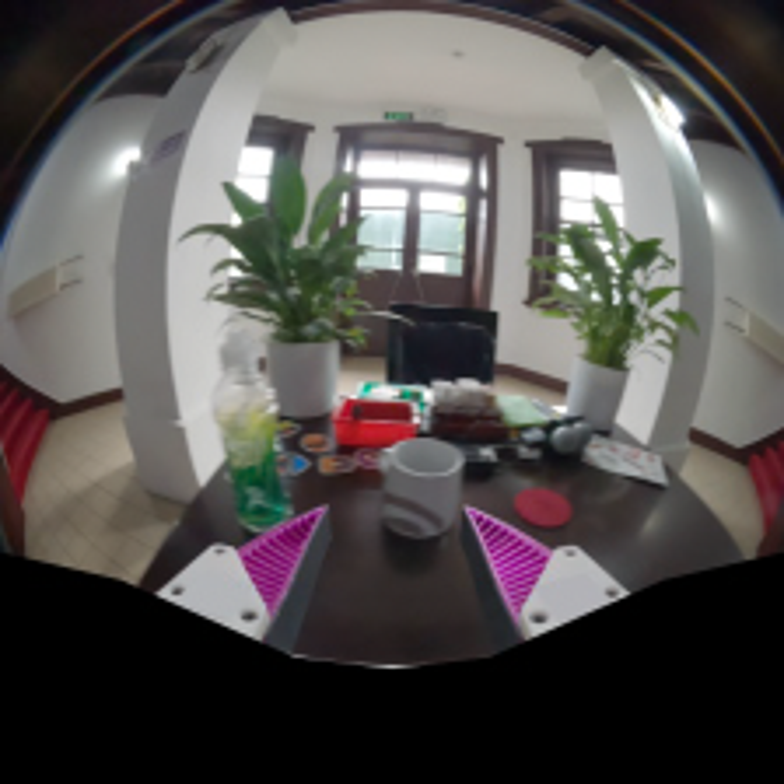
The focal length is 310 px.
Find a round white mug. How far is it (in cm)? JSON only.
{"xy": [425, 484], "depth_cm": 27.3}
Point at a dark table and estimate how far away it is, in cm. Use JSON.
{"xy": [386, 596], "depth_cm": 22.6}
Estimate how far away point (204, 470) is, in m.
1.095
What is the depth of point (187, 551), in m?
0.227
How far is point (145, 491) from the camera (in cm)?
108.2
